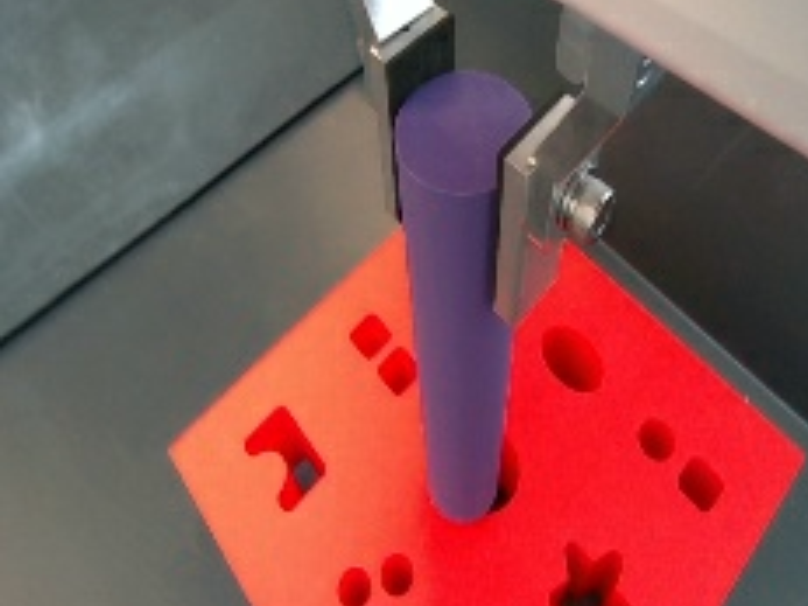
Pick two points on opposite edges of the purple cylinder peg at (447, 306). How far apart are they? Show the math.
True size ≈ 14.7 cm
Opposite edges: (432, 497), (467, 71)
Size in the image = √((467 - 432)² + (497 - 71)²) = 427 px
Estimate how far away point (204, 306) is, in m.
0.378
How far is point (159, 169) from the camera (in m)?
0.408
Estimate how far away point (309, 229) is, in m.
0.402
